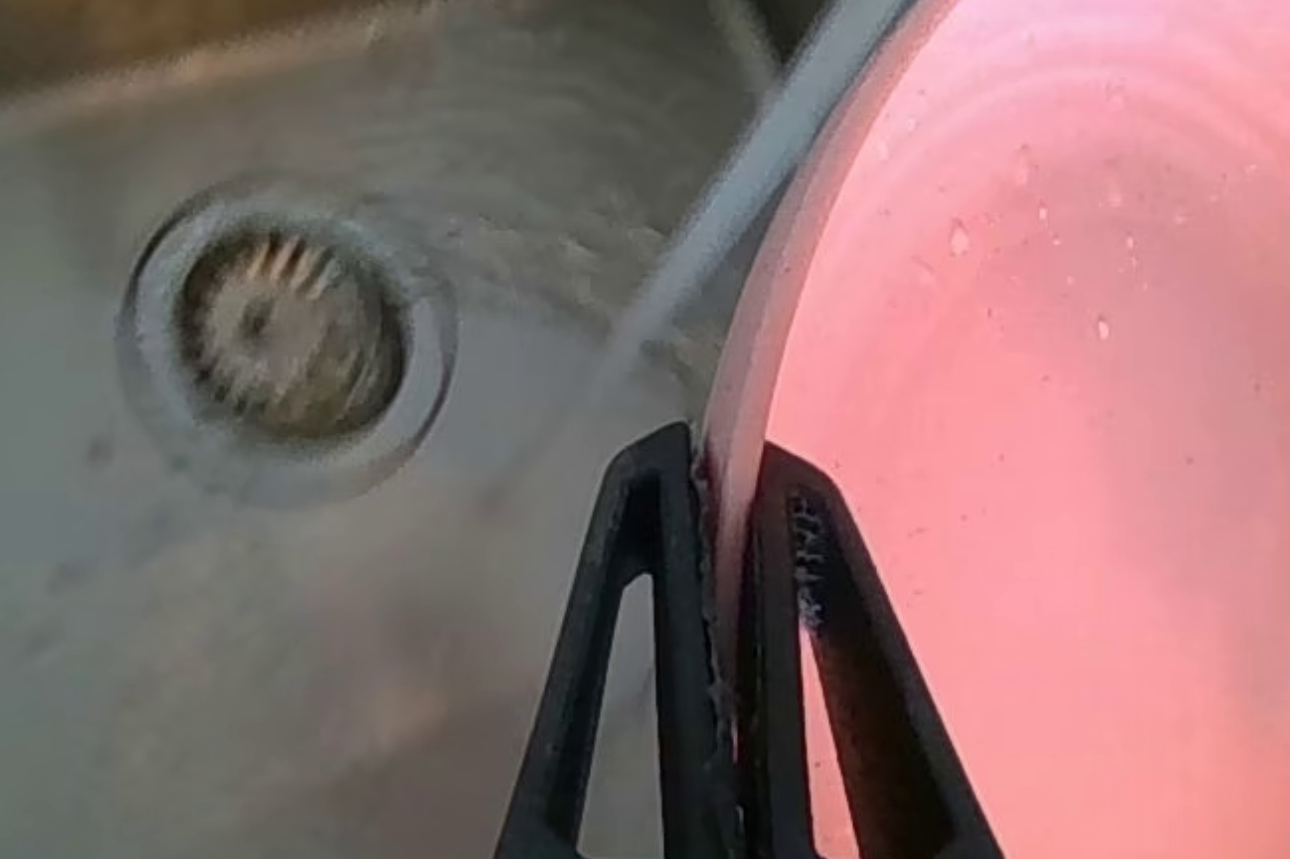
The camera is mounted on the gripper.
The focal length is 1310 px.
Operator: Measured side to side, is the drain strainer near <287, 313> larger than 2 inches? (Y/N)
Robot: Y
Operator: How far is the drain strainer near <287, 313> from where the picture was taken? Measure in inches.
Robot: 18.7 inches
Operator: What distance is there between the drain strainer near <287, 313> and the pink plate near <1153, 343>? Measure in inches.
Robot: 13.6 inches
